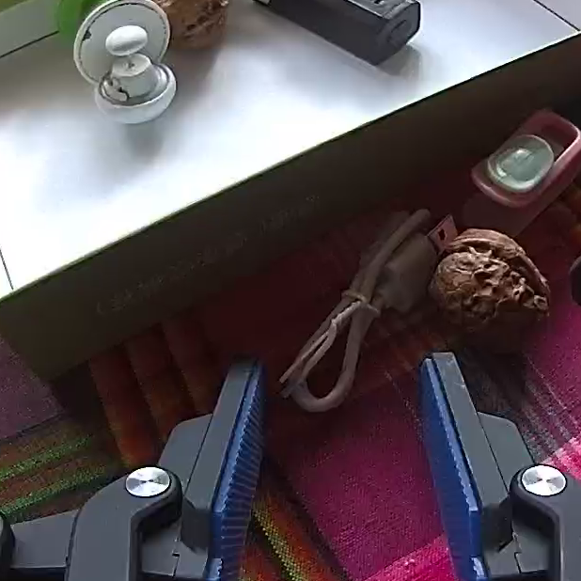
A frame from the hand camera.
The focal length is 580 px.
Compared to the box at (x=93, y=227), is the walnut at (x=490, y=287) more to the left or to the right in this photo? right
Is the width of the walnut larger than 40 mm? No.
